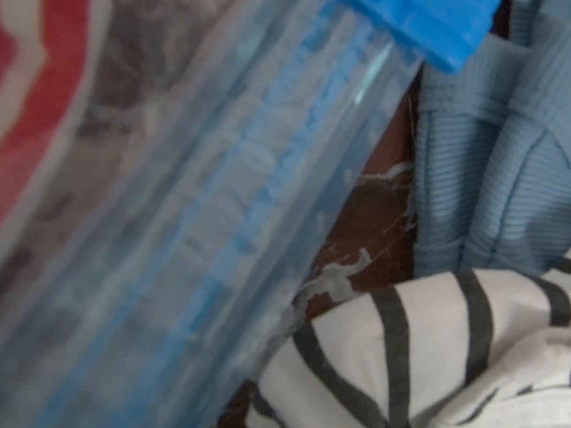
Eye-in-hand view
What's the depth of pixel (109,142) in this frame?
0.080m
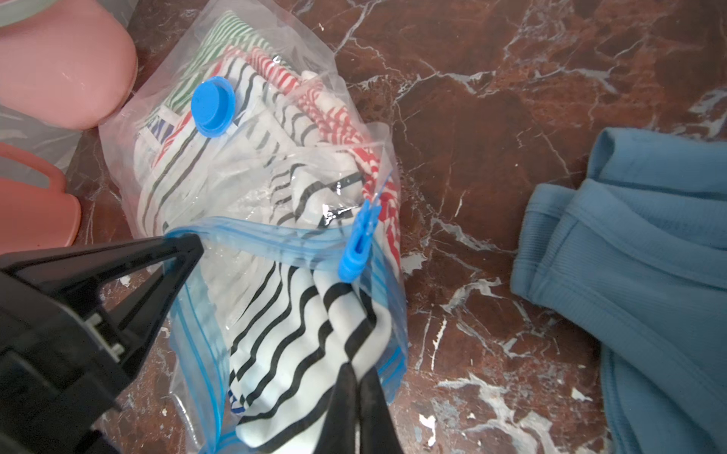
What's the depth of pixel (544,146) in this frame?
0.182m
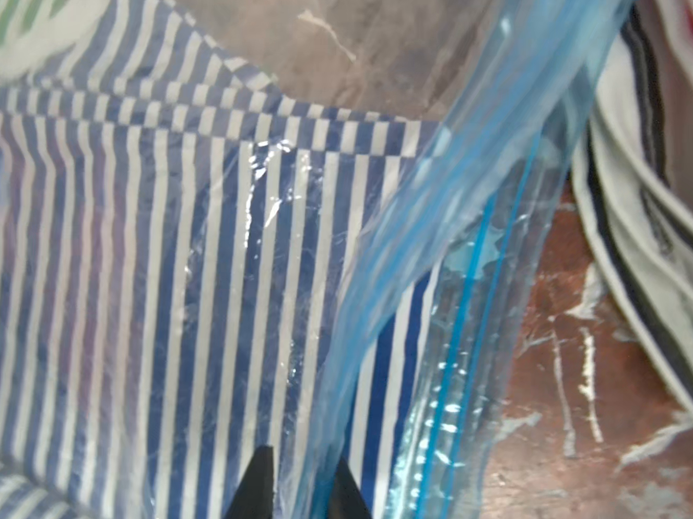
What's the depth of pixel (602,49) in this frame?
0.113m
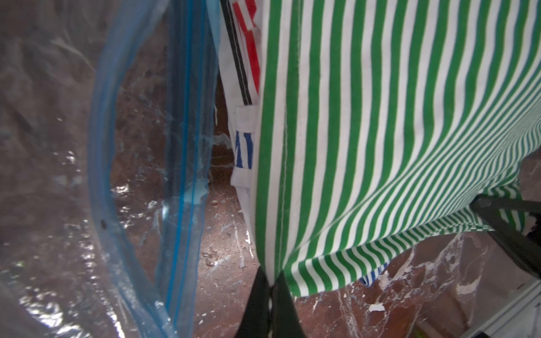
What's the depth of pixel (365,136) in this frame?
0.104m
